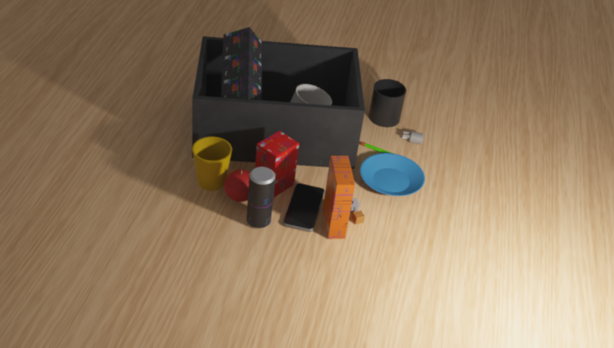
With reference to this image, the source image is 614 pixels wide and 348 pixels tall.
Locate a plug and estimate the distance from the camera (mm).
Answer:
(414,137), 1925 mm

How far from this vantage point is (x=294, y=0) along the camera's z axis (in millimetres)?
2433

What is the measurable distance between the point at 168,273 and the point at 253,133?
0.396 metres

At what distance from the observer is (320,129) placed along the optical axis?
69.55 inches

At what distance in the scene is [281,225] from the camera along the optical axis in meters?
1.678

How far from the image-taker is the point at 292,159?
5.635ft

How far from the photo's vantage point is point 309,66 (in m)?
1.950

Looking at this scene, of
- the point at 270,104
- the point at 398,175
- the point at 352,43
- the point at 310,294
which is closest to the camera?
the point at 310,294

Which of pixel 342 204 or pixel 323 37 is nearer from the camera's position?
pixel 342 204

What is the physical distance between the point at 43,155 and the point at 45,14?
24.89 inches

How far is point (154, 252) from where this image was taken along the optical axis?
1585 millimetres

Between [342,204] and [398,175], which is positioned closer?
[342,204]

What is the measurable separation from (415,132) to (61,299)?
92.8cm

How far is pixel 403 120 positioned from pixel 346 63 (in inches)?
8.41

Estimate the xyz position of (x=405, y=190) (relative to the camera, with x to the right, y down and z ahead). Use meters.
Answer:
(0.225, 0.037, 1.797)

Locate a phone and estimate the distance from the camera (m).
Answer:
[304,207], 1.716 m

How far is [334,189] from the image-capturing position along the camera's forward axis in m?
1.582

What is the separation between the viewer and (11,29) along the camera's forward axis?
7.063 ft

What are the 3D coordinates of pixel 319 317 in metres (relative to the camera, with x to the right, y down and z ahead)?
(0.024, 0.275, 1.500)
